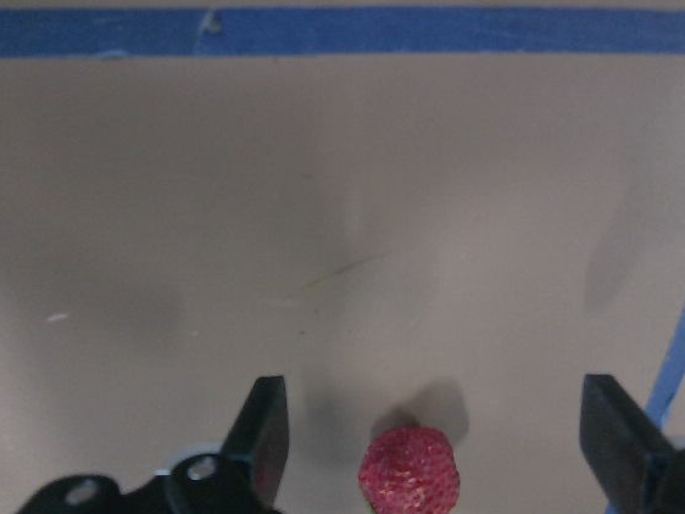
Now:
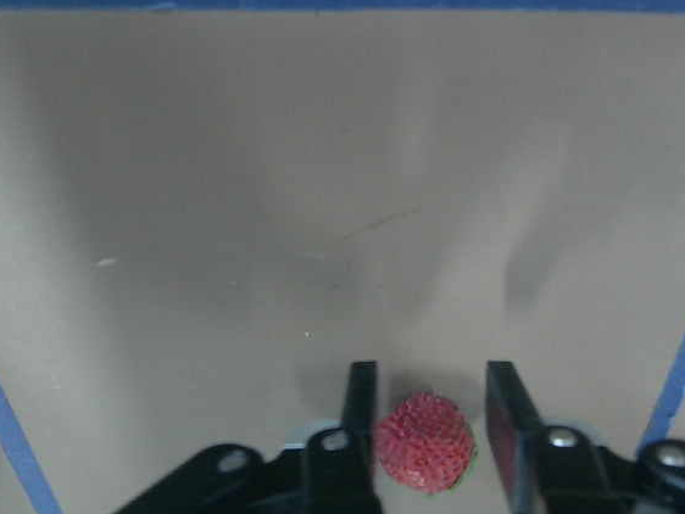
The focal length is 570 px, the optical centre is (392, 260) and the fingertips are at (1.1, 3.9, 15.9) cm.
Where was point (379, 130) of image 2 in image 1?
[344, 176]
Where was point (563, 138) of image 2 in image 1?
[535, 180]
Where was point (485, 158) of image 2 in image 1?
[456, 201]
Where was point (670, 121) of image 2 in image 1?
[641, 160]
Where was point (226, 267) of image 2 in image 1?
[186, 317]
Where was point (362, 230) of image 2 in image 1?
[330, 276]
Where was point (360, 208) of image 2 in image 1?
[326, 254]
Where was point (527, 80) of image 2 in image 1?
[496, 123]
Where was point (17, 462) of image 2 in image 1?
out of view
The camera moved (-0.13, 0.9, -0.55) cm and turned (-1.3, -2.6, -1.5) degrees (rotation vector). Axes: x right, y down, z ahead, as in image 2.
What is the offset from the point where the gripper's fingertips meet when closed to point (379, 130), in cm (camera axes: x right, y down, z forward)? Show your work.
Same point in image 1: (344, 176)
Lens distortion: small
Without the rotation = (344, 176) rotated by (1.3, 2.6, 1.5) degrees = (372, 162)
Shift in y = 162 − 130 = 32 px
Pixels from centre = 162 − 260 = -98 px
Depth = (focal length × move down − pixels from centre × move ahead) / shift = (570 × 0.9 − (-98) × (-0.55)) / 32 = (513 − 53.9) / 32 = 459.1 / 32 = 14.3 cm
Right of the camera = (x − centre x) × depth / focal length = (379 − 392) × 14.3 / 570 = -0.3 cm
Down from the camera = (y − centre y) × depth / focal length = (130 − 260) × 14.3 / 570 = -3.3 cm
Offset = (right, down, depth) − fingertips = (-0.3, -3.3, 14.3) − (1.1, 3.9, 15.9) = (-1.4, -7.2, -1.6) cm
Between the fingers? no
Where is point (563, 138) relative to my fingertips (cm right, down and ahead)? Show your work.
Same point in image 1: (535, 180)
Lens distortion: small
Without the rotation = (535, 180) rotated by (1.3, 2.6, 1.5) degrees = (566, 170)
Shift in y = 170 − 138 = 32 px
Pixels from centre = 170 − 260 = -90 px
Depth = (focal length × move down − pixels from centre × move ahead) / shift = (570 × 0.9 − (-90) × (-0.55)) / 32 = (513 − 49.5) / 32 = 463.5 / 32 = 14.5 cm
Right of the camera = (x − centre x) × depth / focal length = (563 − 392) × 14.5 / 570 = 4.3 cm
Down from the camera = (y − centre y) × depth / focal length = (138 − 260) × 14.5 / 570 = -3.1 cm
Offset = (right, down, depth) − fingertips = (4.3, -3.1, 14.5) − (1.1, 3.9, 15.9) = (3.2, -7.0, -1.4) cm
Between the fingers? no
